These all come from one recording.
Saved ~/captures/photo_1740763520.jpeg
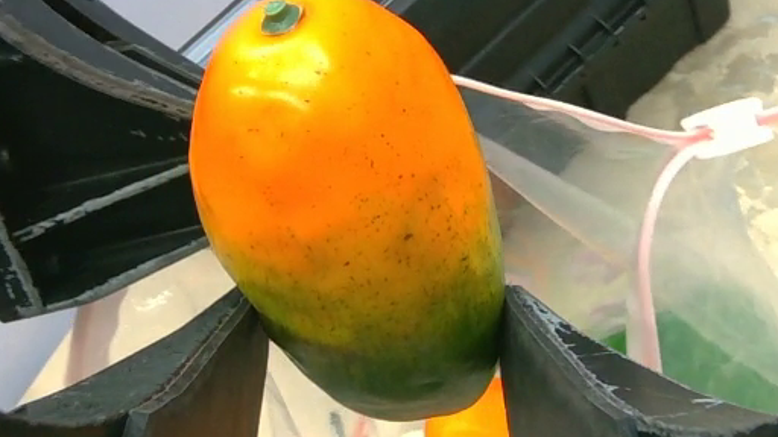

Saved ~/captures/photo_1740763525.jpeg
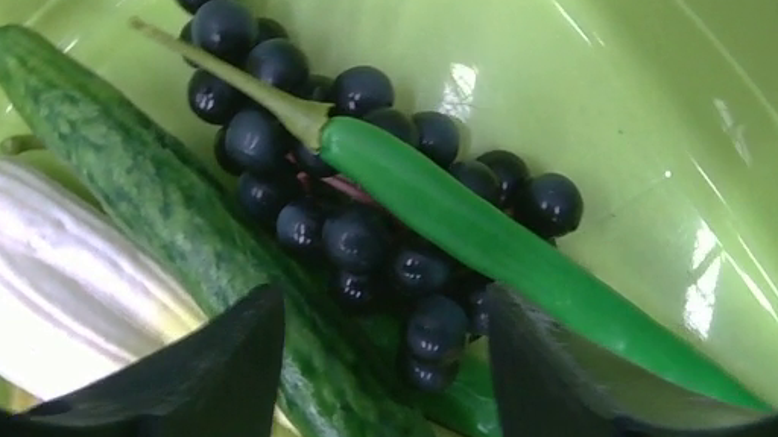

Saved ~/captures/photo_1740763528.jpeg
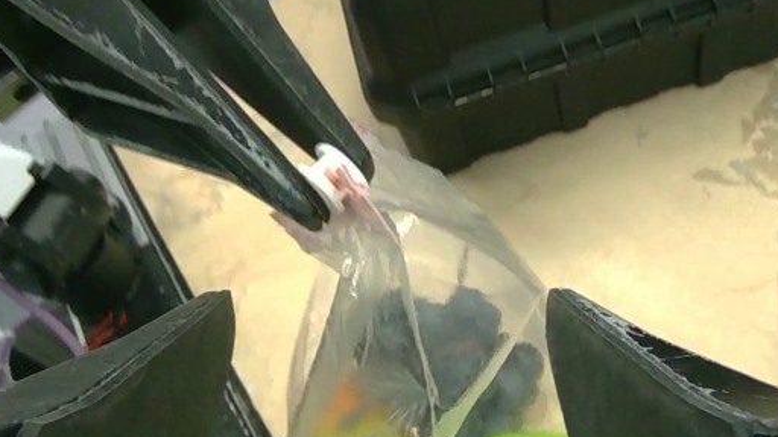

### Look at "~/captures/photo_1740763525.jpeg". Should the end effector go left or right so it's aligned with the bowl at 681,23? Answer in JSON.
{"estimate": "right"}

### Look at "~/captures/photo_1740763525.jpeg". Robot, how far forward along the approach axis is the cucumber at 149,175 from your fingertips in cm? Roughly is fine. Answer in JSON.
{"estimate_cm": 4}

